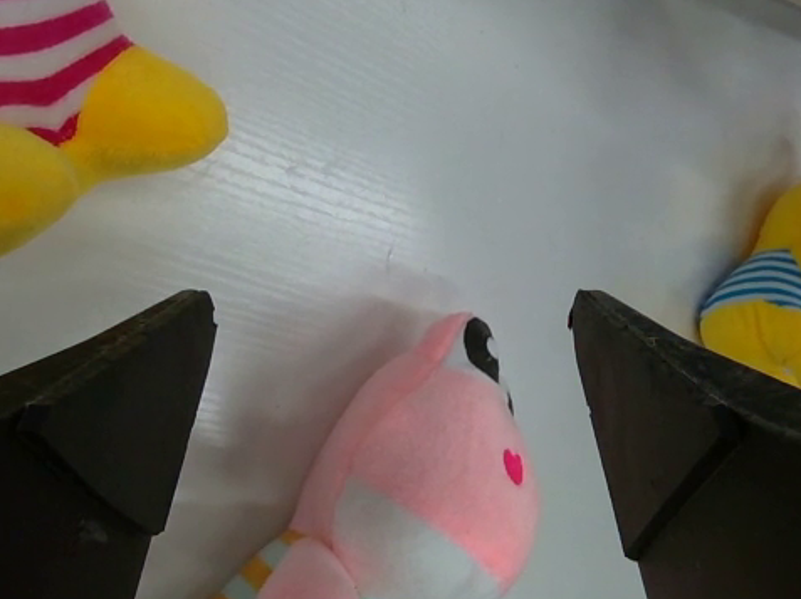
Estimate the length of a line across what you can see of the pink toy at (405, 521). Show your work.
Physical size ≈ 8.5 cm
Endpoints: (316, 457), (504, 592)
Apparent size = √((504 - 316)² + (592 - 457)²) = 231 px
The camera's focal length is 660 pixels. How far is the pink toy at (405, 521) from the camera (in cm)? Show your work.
Depth = focal length · physical size / apparent size = 660 · 8.5 / 231 = 24.3 cm
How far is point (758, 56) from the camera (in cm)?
47.7
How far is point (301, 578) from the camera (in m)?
0.213
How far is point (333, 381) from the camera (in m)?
0.288
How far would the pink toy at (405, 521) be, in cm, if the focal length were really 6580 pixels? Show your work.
Depth = focal length · physical size / apparent size = 6580 · 8.5 / 231 = 242.1 cm
